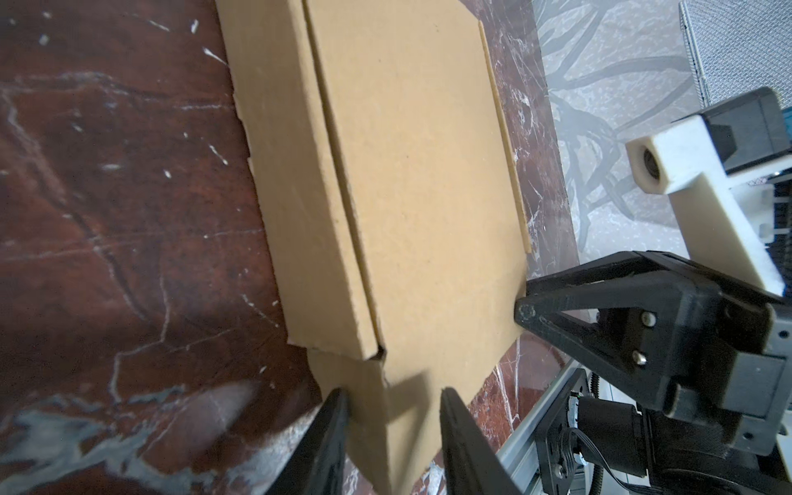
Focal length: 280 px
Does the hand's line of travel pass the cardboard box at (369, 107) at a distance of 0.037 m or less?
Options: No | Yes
No
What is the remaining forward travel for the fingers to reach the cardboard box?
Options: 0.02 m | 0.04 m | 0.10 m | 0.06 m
0.04 m
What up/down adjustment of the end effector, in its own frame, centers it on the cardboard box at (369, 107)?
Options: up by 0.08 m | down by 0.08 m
up by 0.08 m
